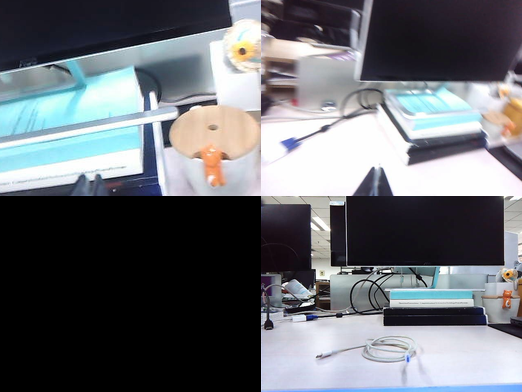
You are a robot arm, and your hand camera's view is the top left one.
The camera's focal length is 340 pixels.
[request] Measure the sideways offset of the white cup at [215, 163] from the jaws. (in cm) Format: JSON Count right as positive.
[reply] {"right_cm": 9.7}
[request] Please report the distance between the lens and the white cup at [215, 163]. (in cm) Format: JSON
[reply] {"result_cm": 34.3}
